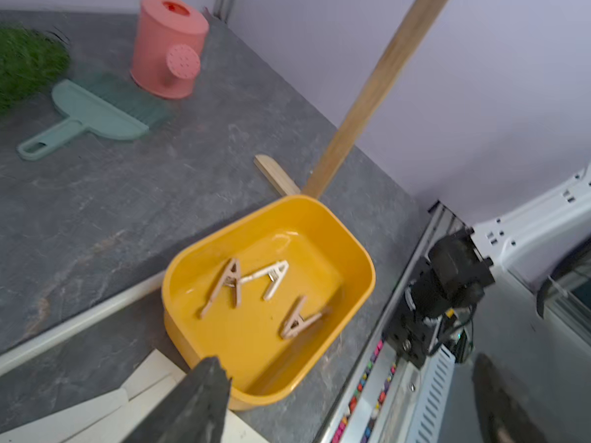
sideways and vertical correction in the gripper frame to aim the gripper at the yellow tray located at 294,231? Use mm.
Left: 71 millimetres, then down: 189 millimetres.
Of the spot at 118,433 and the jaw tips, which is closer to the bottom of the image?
The spot at 118,433.
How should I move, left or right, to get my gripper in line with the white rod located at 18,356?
Left.
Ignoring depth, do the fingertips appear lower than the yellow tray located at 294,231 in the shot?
Yes.
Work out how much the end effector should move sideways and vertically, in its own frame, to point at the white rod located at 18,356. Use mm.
Left: 252 millimetres, then down: 138 millimetres.
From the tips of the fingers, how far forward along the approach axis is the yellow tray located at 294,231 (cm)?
34.9 centimetres.
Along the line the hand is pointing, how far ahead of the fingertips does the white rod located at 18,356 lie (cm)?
11.2 centimetres.
